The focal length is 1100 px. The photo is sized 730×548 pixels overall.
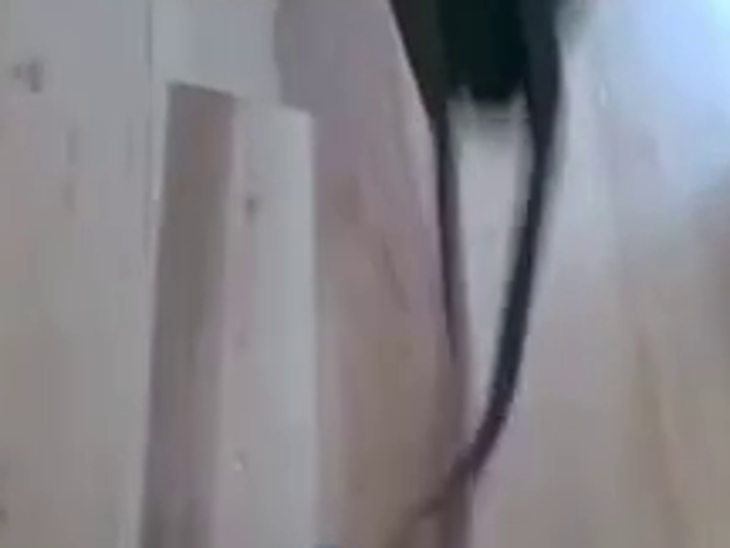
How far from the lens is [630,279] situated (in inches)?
14.41

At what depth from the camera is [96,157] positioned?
0.318 m

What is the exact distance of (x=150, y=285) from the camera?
0.301 m

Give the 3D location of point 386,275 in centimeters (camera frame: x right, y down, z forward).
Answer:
(0.8, 0.1, 33.1)

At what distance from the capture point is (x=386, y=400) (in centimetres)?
30.7

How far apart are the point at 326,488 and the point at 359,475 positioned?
0.036 feet

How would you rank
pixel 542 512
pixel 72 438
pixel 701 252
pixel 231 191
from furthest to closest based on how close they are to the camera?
1. pixel 701 252
2. pixel 231 191
3. pixel 542 512
4. pixel 72 438

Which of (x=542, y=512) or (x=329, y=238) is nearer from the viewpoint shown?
(x=542, y=512)

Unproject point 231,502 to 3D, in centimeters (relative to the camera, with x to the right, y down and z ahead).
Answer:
(-3.3, 5.7, 27.5)

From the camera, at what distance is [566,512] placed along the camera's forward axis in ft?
1.006

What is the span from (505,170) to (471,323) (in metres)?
0.065

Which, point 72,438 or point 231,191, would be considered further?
point 231,191

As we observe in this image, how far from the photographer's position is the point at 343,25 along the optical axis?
0.382 metres

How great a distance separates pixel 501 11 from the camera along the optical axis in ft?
0.380

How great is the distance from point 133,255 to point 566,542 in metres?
0.143

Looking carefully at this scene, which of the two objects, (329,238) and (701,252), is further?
(701,252)

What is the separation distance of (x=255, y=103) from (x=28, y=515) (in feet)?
0.486

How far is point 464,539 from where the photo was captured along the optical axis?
291mm

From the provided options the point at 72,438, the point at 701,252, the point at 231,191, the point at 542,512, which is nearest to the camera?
the point at 72,438

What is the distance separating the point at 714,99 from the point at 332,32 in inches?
6.34

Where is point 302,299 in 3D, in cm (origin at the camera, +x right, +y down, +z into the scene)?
(-1.7, 0.8, 31.6)

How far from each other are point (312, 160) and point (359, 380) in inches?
2.96

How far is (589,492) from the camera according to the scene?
0.313 m
